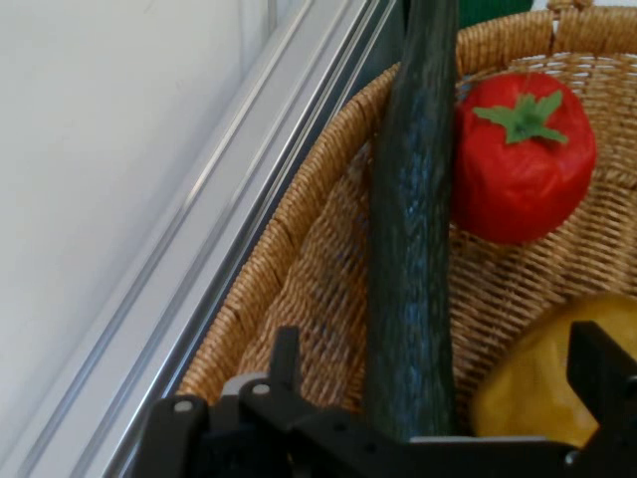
Depth of the surface at [528, 219] from the viewer? Give it in centimetres.
Answer: 26.3 cm
Let me know the depth of the surface at [497, 26]. Give it in centimetres.
Answer: 29.3 cm
What distance separates the surface at [53, 267] from the camera? Give it in centimetres.
Answer: 37.3 cm
How big is the depth gap between the surface at [557, 32] and the surface at [435, 364]? Give it in centimetres.
Answer: 5.7 cm
please estimate depth for the surface at [38, 364]
Give it in centimetres.
Answer: 37.6 cm
Estimate the distance between the camera and the surface at [51, 259]. Give it in centimetres.
Answer: 37.0 cm
